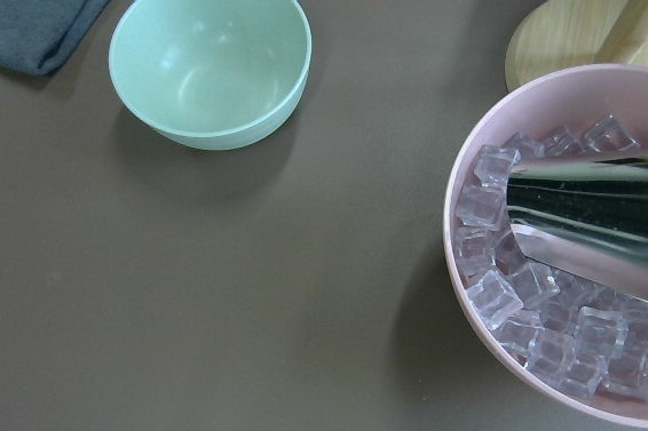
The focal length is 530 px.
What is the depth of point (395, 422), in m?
0.338
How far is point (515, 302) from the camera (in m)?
0.292
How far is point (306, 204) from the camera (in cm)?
38.0
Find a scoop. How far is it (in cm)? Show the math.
Position in the image: (639, 223)
Endpoints: (619, 156), (619, 290)
Size in pixels = 290 - 156 = 134 px
Real size ~ 7.5 cm
Depth = focal length * real size / size in pixels = 530 * 7.5 / 134 = 29.7 cm
